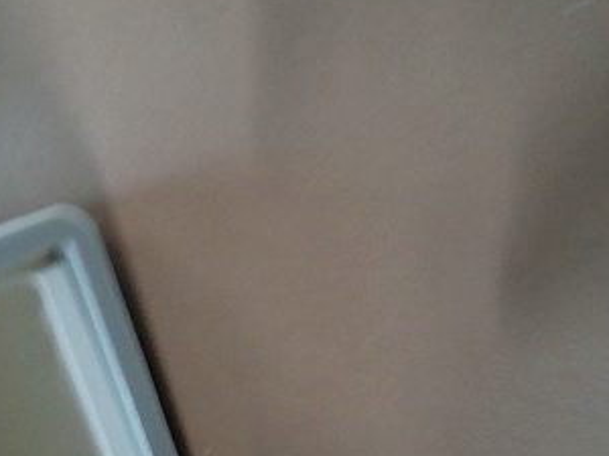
camera to pixel (386, 205) distance pls
Reply in plain English. The depth is 21.0 centimeters.
Pixel (435, 377) is how far from the camera? Reply in plain English. Depth: 21.6 centimeters.
What distance separates pixel (132, 325) from the camera? Reply in plain English. Approximately 29.9 centimeters.
Check whether the distance from the camera to pixel (254, 434) exceeds 15 centimeters. Reply YES or NO. YES
